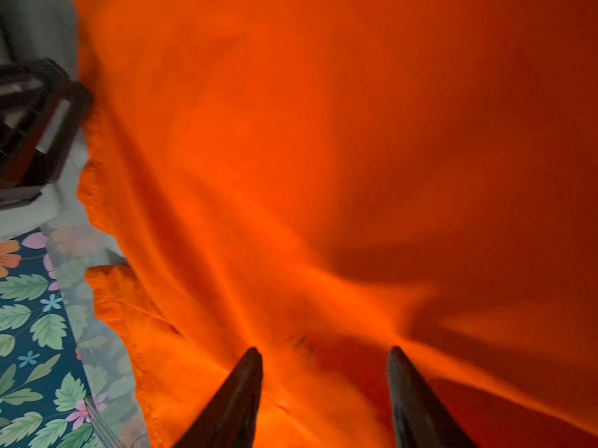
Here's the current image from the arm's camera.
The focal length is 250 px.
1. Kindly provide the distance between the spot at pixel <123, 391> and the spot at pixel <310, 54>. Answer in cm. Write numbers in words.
fifty-two centimetres
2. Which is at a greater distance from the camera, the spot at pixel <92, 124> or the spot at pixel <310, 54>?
the spot at pixel <92, 124>
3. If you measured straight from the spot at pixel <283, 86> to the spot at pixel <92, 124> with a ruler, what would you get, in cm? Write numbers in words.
twenty centimetres
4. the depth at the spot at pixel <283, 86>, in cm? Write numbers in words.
ten centimetres
